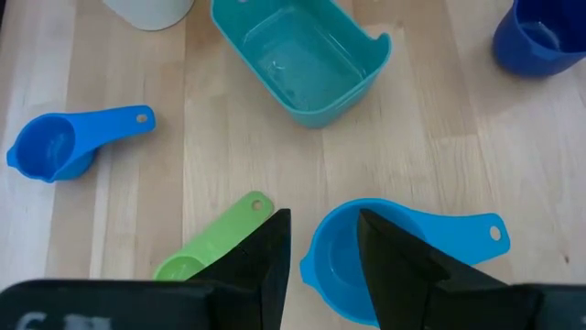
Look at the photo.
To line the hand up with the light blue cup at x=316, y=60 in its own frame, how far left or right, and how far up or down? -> 11 mm to the right; 55 mm up
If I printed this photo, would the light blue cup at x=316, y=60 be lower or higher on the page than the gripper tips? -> higher
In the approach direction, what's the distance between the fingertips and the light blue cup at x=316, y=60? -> 235 mm
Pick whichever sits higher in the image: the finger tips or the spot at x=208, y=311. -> the finger tips
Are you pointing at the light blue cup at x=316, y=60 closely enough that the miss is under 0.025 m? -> no
